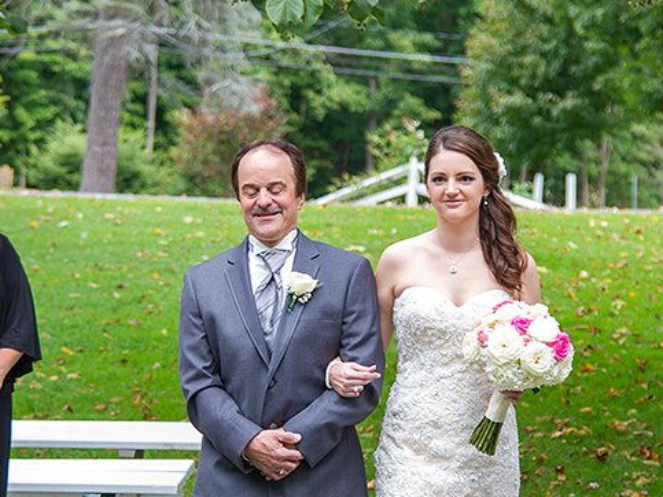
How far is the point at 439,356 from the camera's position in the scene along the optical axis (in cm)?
639

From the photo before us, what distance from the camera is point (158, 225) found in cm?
2086

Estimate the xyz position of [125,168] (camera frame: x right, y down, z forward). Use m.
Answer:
(-5.59, -2.18, 45.63)

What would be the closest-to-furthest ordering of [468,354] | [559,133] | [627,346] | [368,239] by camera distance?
[468,354]
[627,346]
[368,239]
[559,133]

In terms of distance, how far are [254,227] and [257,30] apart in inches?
1450

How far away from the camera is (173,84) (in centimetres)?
4949

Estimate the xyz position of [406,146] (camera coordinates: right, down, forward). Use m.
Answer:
(1.92, -2.59, 42.81)

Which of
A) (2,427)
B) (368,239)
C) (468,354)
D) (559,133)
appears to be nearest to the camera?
(468,354)

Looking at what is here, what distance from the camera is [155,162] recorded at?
49.4 metres

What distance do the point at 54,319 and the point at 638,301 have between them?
569 centimetres

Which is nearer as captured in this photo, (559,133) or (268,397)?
(268,397)

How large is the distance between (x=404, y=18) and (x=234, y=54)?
522 inches

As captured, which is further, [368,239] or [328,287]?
[368,239]

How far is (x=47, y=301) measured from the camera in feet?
52.9

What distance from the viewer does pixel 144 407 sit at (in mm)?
12765

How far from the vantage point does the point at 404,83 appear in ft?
184

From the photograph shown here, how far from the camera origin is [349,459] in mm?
6258

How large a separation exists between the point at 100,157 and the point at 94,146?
33 centimetres

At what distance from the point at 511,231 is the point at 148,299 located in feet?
32.9

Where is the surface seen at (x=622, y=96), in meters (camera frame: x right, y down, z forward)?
(6.69, -3.48, 38.85)

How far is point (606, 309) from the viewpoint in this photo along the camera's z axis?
16.1 meters

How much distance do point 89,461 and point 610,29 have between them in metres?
20.5

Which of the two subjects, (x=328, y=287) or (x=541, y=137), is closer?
(x=328, y=287)
